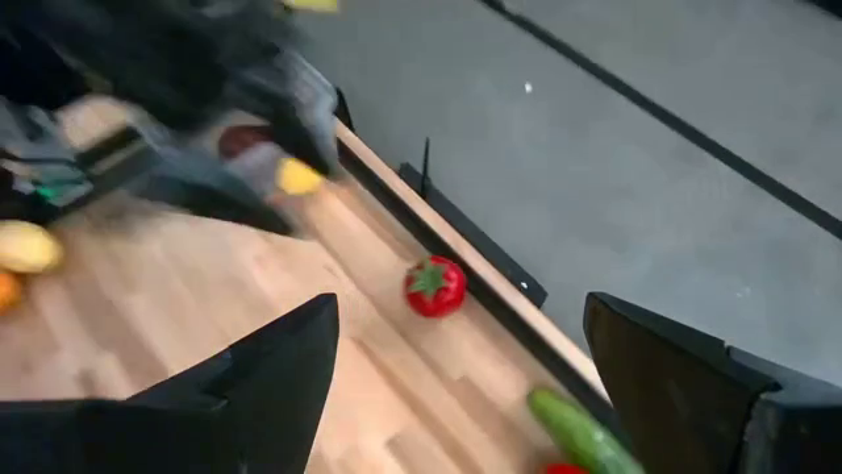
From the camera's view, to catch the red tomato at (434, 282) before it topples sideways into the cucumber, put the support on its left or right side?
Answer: right
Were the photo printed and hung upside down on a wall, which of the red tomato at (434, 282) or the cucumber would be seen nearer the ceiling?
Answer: the cucumber
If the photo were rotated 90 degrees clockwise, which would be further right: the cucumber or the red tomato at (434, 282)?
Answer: the red tomato
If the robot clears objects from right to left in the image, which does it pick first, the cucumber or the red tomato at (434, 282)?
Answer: the cucumber
